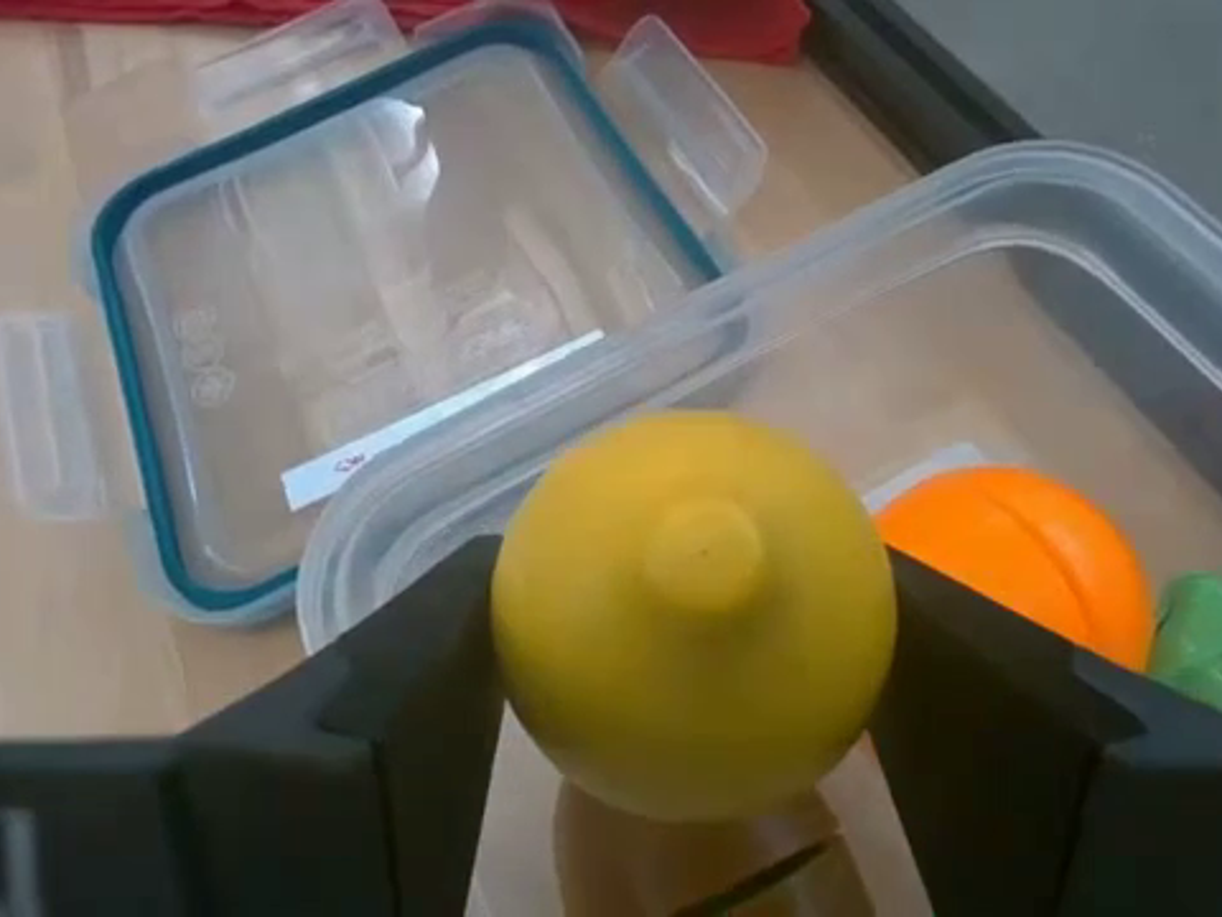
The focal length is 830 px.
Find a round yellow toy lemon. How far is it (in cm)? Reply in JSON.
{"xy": [693, 587], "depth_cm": 7.5}
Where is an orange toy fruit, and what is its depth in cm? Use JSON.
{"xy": [999, 526], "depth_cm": 14.4}
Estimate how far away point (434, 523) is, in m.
0.149
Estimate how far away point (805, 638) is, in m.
0.079
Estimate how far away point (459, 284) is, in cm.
24.1
